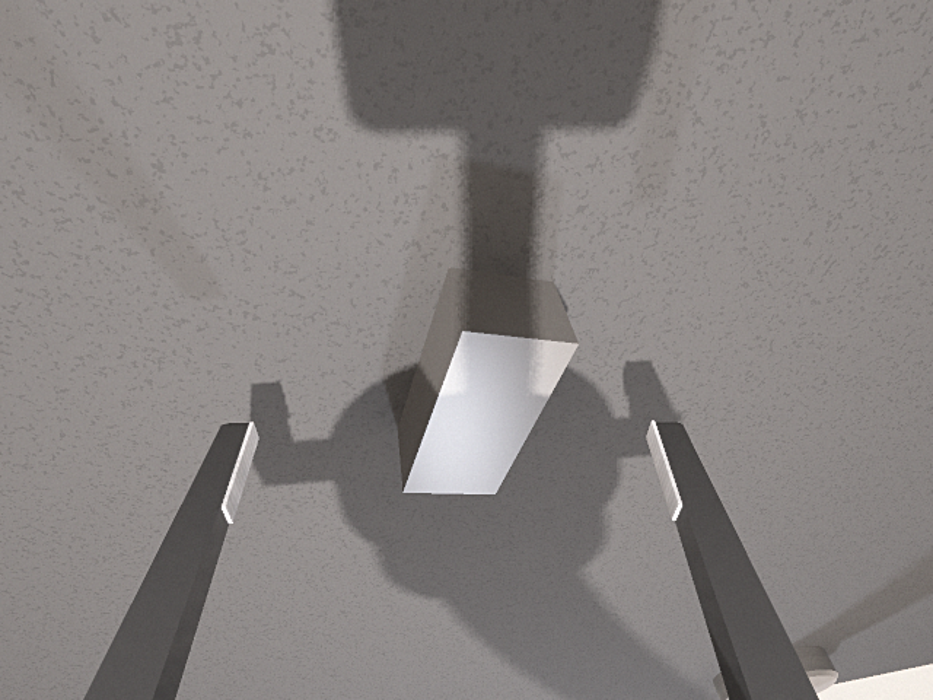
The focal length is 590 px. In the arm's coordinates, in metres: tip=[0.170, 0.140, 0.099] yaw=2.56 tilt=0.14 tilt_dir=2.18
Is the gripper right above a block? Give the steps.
Block: pixel (481, 381)
Where the gripper would land: (451, 413)
Error right in the image ≈ 0.007 m
Error up in the image ≈ 0.011 m
Image right, in the arm's axes = (cos(yaw), sin(yaw)) = (cos(2.56), sin(2.56)) = (-0.836, 0.549)
Image up, in the arm's axes = (-sin(yaw), cos(yaw)) = (-0.549, -0.836)
Move = error right × image right + error up × image up = 0.007 × (-0.836, 0.549) + 0.011 × (-0.549, -0.836) = (-0.012, -0.005) m
Goal = tip + move = (0.170, 0.140) + (-0.012, -0.005) = (0.158, 0.135) m
Distance to move = √((-0.012)² + (-0.005)²) = 0.013 m
Lined up (within 0.02 m)? 0.013 < 0.02, so yes
